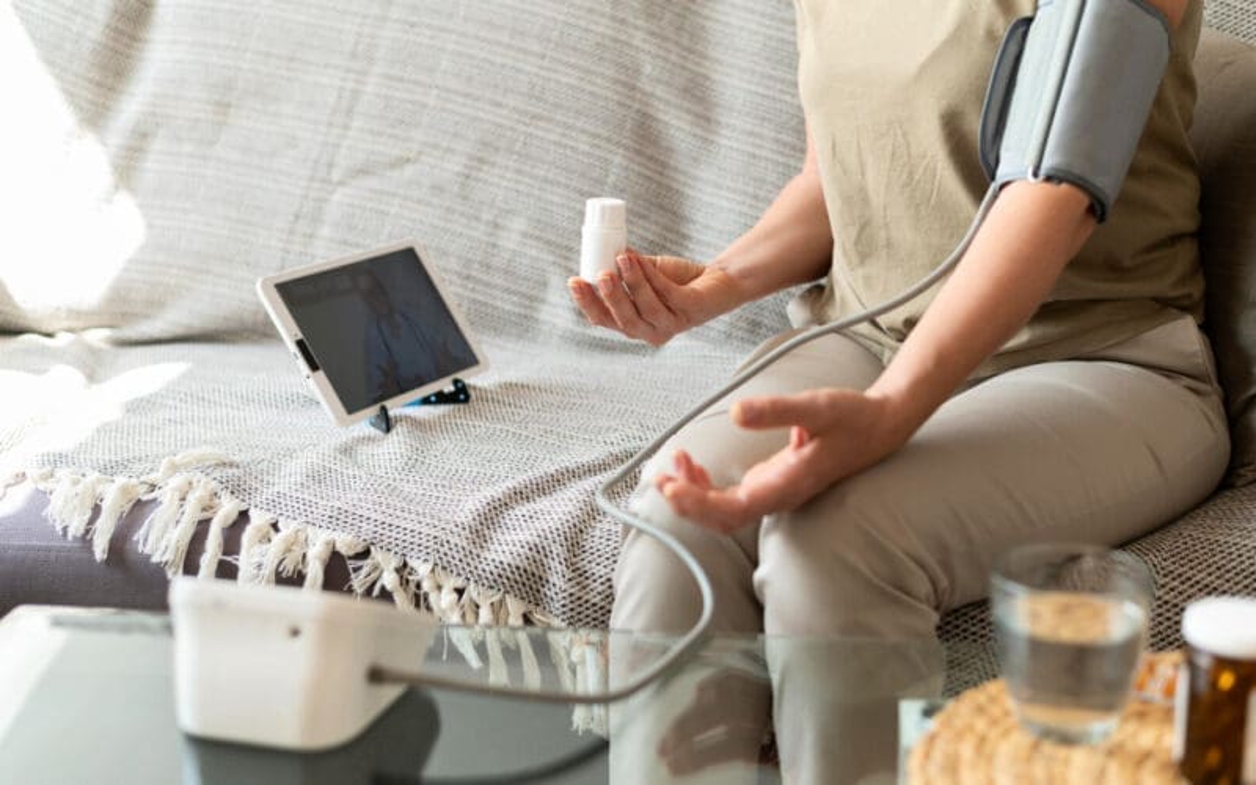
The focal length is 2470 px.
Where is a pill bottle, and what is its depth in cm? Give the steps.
Pixel: (602, 236)
Endpoints: (591, 283), (611, 200)
Apparent span = sqrt((611 - 591)**2 + (283 - 200)**2) = 85 px
Physical span ~ 6.8 cm
Distance = focal length * physical span / apparent span = 2470 * 6.8 / 85 = 197.6 cm
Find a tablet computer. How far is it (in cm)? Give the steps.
Pixel: (371, 330)
Endpoints: (258, 294), (487, 363)
Apparent span = sqrt((487 - 258)**2 + (363 - 294)**2) = 239 px
Physical span ~ 21.5 cm
Distance = focal length * physical span / apparent span = 2470 * 21.5 / 239 = 222.2 cm
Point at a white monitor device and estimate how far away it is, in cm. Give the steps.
Pixel: (286, 661)
Endpoints: (176, 661), (421, 661)
Apparent span = 421 - 176 = 245 px
Physical span ~ 15.4 cm
Distance = focal length * physical span / apparent span = 2470 * 15.4 / 245 = 155.3 cm
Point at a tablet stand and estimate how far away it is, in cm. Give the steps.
Pixel: (424, 401)
Endpoints: (369, 424), (468, 390)
Apparent span = sqrt((468 - 369)**2 + (424 - 390)**2) = 105 px
Physical span ~ 9.5 cm
Distance = focal length * physical span / apparent span = 2470 * 9.5 / 105 = 223.5 cm
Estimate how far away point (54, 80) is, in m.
2.498
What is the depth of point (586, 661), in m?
1.646
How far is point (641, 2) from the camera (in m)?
2.399
